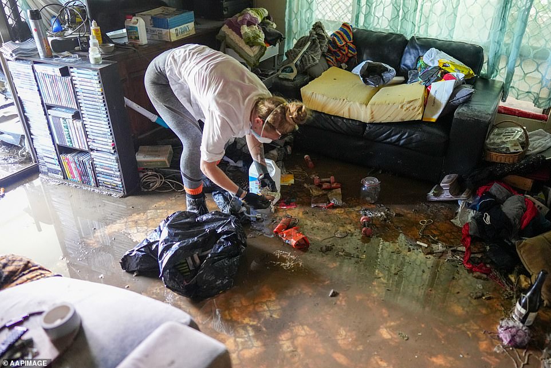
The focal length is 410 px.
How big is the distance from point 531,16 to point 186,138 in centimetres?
246

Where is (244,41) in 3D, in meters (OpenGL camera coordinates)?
(-0.24, 1.12, -3.22)

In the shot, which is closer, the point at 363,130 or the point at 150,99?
the point at 150,99

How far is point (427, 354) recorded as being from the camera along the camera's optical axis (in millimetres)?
1701

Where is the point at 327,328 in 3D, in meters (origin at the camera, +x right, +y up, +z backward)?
(0.23, -0.64, -1.82)

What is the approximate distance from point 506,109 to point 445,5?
949 millimetres

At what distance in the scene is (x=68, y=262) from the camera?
2.17 meters

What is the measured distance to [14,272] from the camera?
1.46 metres

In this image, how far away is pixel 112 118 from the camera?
2.46 meters

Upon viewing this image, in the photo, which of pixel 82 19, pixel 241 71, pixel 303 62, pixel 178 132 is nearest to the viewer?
pixel 241 71

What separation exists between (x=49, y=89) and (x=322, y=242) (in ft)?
6.30

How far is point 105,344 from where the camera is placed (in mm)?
1129

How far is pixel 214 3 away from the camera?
11.2ft

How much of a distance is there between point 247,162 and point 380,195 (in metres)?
0.96

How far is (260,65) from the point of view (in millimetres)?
3801

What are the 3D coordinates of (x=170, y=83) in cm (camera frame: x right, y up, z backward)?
(-54, 52, -212)

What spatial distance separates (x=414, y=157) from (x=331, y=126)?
2.04 feet

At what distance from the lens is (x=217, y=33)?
10.9 feet

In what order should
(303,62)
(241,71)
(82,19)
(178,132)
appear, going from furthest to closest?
(303,62) > (82,19) > (178,132) > (241,71)

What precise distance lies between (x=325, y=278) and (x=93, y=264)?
1222 mm

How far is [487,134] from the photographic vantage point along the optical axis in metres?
2.56

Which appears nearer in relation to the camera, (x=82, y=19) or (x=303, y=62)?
(x=82, y=19)

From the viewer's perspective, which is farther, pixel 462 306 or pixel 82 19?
pixel 82 19
